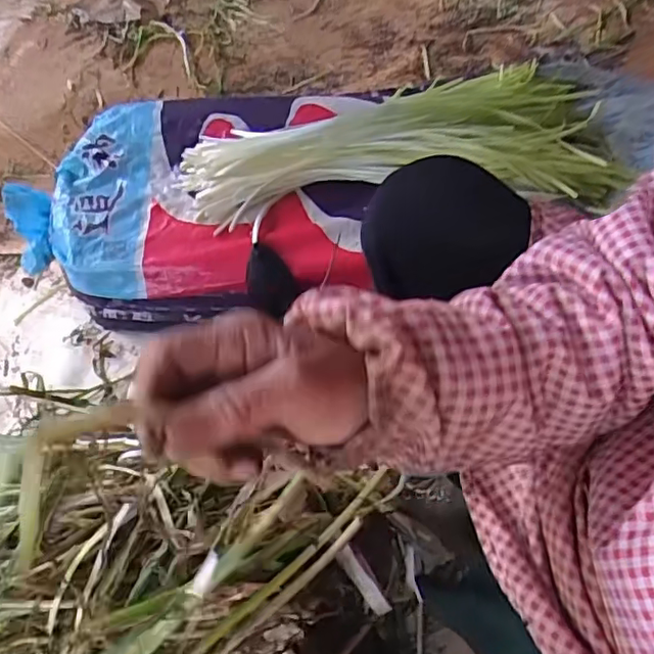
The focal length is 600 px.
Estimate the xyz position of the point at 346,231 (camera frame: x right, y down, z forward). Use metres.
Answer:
(0.025, -0.120, 0.750)

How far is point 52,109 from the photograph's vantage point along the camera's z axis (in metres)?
1.20

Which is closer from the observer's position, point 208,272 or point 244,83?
point 208,272

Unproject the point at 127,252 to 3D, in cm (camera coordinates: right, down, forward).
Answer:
(-24.6, -9.1, 73.8)

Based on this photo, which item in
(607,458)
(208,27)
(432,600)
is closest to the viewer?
(607,458)

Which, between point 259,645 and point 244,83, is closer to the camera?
point 259,645

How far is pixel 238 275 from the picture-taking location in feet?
2.39

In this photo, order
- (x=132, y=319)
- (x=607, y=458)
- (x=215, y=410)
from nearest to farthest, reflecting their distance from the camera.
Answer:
(x=215, y=410), (x=607, y=458), (x=132, y=319)

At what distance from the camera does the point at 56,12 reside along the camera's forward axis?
136.4 cm

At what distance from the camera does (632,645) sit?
29.1 cm

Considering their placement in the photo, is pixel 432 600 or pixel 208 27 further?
pixel 208 27

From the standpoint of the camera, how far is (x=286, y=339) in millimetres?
267

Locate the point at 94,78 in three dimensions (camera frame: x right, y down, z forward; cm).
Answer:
(-48.0, -51.3, 123.6)

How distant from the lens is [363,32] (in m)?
1.32

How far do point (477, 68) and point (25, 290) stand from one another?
3.090 feet

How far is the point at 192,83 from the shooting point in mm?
1246

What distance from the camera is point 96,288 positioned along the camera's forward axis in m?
0.75

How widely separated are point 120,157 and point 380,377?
2.301 ft

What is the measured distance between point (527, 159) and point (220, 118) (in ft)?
1.42

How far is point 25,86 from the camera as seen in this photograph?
122.8 centimetres

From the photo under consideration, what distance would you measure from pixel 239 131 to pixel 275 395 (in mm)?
665

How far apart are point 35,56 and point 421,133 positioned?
0.96 metres

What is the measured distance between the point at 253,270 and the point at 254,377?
47.2cm
